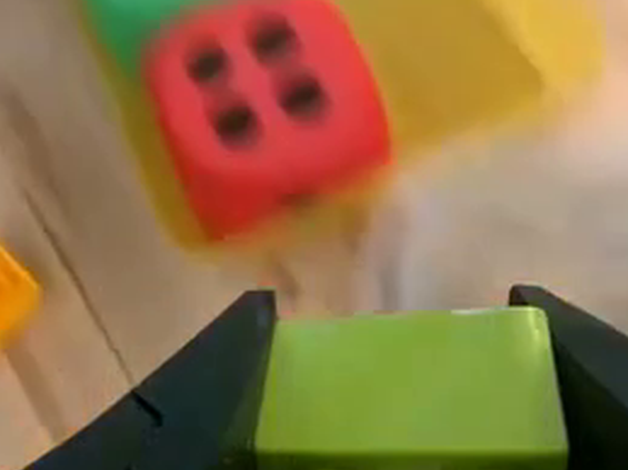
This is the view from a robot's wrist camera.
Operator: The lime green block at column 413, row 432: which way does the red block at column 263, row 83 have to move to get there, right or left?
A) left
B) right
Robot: B) right
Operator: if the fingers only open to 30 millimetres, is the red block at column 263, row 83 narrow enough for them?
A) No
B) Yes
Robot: A) No
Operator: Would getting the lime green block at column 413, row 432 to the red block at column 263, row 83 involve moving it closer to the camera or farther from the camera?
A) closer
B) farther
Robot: B) farther
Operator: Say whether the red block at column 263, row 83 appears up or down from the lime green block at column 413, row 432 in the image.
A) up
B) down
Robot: A) up
